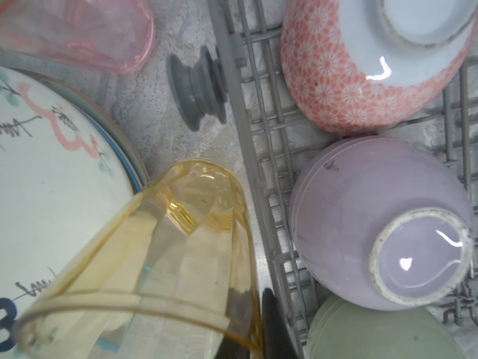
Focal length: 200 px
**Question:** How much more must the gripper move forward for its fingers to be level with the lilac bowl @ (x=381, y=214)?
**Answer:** 1 in

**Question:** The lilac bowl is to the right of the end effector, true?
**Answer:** yes

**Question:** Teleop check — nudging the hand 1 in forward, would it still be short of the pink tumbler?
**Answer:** yes

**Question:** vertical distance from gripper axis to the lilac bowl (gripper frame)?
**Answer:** up by 1 in

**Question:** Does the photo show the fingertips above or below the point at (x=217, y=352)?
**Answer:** above

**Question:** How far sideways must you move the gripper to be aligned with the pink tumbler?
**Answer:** left by 3 in

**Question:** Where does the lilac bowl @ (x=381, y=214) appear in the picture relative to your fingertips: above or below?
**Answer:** above

